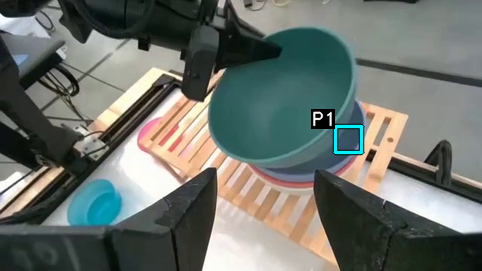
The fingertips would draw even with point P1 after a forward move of 15.1 cm.
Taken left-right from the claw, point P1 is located 10.4 cm to the right.
